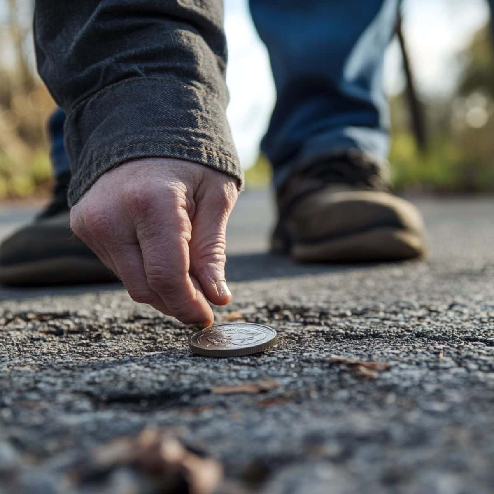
> how big is the silver coin lengthwise
1: 0.012 metres
2: 0.025 metres
3: 0.051 metres
3
> Tell me how far into the scene the silver coin sits, measured from the camera.
1: 0.959 metres
2: 0.495 metres
2
> How wide should I open the fingers to get around the dark shoe at x=346, y=215?
1: 0.048 metres
2: 0.101 metres
3: 0.022 metres
4: 0.011 metres
2
> Let me know the depth of the dark shoe at x=346, y=215.
1: 0.430 metres
2: 0.137 metres
3: 0.242 metres
4: 0.764 metres
4
